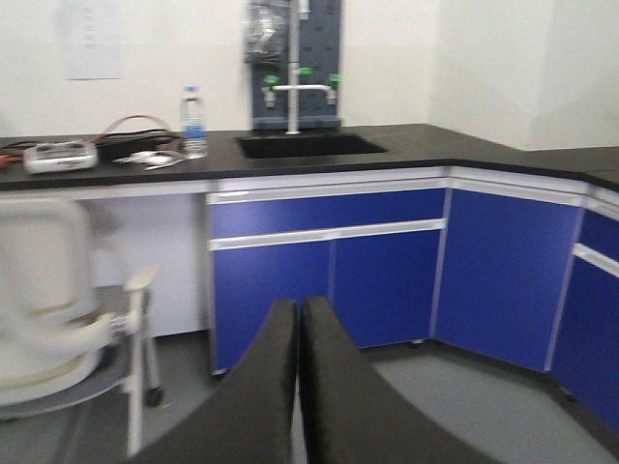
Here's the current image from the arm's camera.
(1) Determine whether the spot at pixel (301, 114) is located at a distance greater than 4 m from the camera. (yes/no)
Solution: no
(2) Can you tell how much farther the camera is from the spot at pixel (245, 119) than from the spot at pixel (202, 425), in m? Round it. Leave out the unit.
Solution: 2.0
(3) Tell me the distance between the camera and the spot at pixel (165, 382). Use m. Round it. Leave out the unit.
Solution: 1.7
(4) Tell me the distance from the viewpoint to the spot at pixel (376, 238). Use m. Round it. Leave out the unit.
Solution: 1.6
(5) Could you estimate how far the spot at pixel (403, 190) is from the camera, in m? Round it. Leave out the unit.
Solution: 1.5
